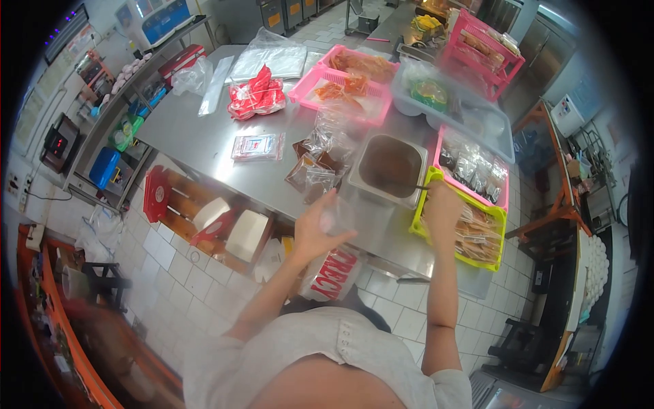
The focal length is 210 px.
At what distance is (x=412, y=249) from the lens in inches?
19.30

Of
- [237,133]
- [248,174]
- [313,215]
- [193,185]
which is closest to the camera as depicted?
[313,215]

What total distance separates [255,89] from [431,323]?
0.779m

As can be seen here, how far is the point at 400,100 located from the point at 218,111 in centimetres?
62.2

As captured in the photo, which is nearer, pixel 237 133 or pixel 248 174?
pixel 237 133

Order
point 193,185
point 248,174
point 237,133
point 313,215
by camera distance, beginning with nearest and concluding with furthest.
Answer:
point 313,215
point 237,133
point 248,174
point 193,185

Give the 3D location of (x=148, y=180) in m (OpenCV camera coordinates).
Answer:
(-0.797, -0.140, 0.698)

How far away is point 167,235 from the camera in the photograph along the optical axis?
1.220 metres

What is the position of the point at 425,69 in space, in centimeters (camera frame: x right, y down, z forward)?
(34.8, -48.3, 53.2)

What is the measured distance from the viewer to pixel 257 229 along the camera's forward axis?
820 millimetres

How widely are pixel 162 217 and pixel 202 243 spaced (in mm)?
286

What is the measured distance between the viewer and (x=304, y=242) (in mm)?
356

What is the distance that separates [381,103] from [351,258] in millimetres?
532

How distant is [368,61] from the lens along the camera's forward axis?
0.639 metres

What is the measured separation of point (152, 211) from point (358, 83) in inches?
39.68

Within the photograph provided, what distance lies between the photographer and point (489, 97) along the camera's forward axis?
565 millimetres

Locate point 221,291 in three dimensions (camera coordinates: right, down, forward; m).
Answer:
(-0.656, 0.519, 1.166)

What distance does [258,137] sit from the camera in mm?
563

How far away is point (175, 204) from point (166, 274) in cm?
60.0

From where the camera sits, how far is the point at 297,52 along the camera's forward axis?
68.5cm

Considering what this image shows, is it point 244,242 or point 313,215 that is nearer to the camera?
point 313,215

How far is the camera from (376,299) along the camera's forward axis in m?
1.176

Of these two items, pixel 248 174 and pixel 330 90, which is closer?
pixel 330 90
